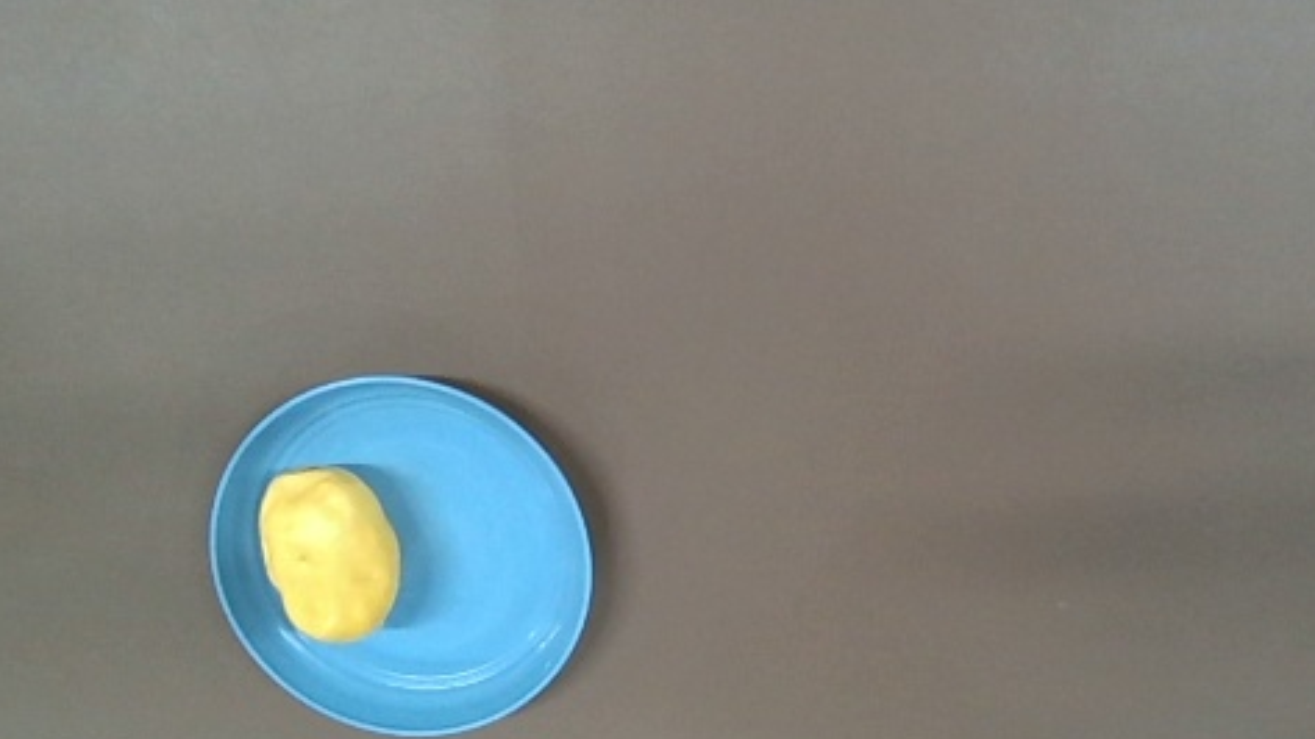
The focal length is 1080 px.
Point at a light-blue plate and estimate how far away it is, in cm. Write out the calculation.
Position in the image: (485, 626)
Endpoints: (212, 555), (590, 555)
Size in the image = 590 − 212 = 378 px
Real size ≈ 19.9 cm
Distance from the camera = focal length × real size / size in the image = 1080 × 19.9 / 378 = 56.9 cm
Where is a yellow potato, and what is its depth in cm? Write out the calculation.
Position in the image: (329, 543)
Endpoints: (314, 467), (348, 639)
Size in the image = √((348 − 314)² + (639 − 467)²) = 175 px
Real size ≈ 8.8 cm
Distance from the camera = focal length × real size / size in the image = 1080 × 8.8 / 175 = 54.3 cm
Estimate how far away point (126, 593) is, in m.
0.586
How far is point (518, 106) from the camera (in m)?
0.519
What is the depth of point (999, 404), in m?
0.544
